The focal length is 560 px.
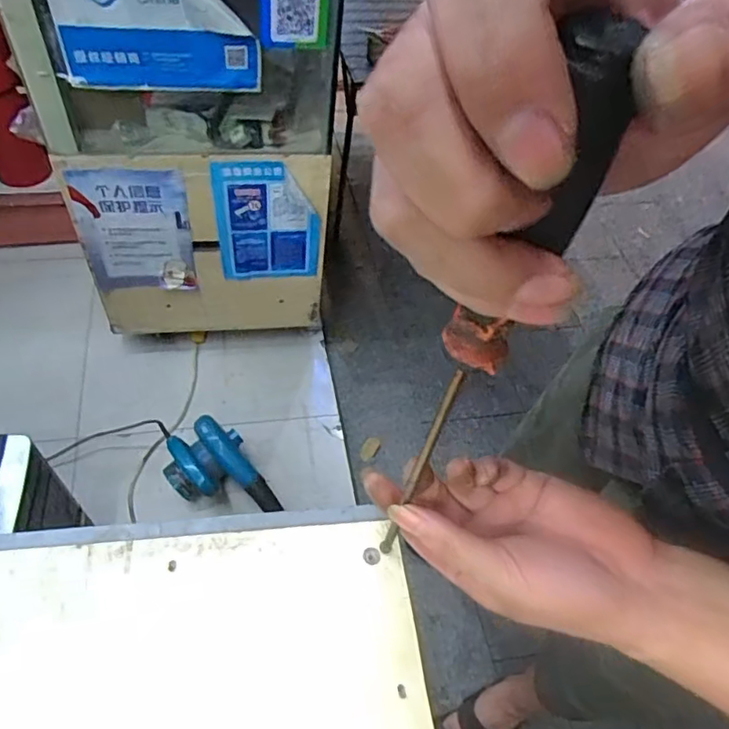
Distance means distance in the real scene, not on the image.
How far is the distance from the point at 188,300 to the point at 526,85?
1231 mm

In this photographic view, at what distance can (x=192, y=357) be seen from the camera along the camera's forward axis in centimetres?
139.4

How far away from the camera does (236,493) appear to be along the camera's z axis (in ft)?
3.785

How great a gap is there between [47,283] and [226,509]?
2.695 ft

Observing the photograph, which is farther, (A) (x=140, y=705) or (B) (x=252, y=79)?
(B) (x=252, y=79)

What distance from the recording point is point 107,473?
1.169 metres

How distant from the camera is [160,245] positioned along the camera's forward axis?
1.136 m

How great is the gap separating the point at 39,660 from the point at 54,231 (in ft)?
4.969

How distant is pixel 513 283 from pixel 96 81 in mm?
965

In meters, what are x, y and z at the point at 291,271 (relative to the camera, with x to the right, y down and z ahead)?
(-0.165, -0.203, 1.254)

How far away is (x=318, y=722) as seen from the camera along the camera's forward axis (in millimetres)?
315

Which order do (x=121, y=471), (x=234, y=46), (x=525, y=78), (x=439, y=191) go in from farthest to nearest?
1. (x=121, y=471)
2. (x=234, y=46)
3. (x=439, y=191)
4. (x=525, y=78)

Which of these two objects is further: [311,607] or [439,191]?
[311,607]

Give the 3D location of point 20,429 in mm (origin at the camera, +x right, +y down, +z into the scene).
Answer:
(-781, 148, 1218)

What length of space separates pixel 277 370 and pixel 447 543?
1.118 metres

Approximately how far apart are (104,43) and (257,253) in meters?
0.452

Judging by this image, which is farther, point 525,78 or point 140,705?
point 140,705

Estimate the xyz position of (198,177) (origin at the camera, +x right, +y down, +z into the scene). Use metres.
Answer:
(-0.304, -0.339, 1.031)

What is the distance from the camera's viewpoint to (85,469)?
3.811 feet

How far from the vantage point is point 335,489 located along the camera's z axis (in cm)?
127.0

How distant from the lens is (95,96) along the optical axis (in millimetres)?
911

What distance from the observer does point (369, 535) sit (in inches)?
14.96

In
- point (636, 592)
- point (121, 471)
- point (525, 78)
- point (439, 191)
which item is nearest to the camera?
point (525, 78)
